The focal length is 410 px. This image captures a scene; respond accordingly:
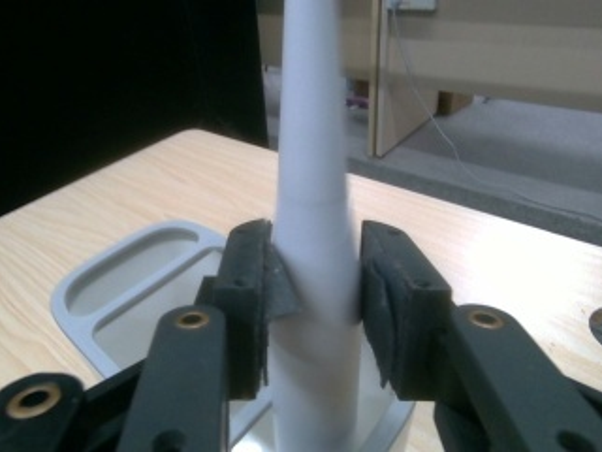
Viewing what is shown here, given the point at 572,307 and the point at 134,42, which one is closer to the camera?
the point at 572,307

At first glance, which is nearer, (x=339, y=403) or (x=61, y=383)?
(x=61, y=383)

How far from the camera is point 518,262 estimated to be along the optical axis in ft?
1.054

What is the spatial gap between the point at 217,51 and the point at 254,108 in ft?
0.793

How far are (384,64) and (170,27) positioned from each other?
780 mm

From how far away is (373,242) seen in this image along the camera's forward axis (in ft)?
0.314

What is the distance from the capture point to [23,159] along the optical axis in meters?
0.825

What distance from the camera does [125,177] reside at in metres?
0.486

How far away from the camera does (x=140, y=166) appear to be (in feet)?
1.663

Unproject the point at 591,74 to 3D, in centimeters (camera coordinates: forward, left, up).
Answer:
(116.4, -79.4, 41.5)

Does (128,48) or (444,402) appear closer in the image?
(444,402)

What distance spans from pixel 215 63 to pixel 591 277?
3.820ft

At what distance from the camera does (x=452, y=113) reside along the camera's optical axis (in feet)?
6.399

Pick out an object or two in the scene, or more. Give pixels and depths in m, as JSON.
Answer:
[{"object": "lid", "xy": [311, 142], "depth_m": 0.083}]

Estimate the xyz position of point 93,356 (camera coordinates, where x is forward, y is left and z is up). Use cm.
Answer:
(14.1, 7.4, -4.7)

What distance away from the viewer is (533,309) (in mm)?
284

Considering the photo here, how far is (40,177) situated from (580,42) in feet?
4.622

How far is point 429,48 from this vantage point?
137.6 cm
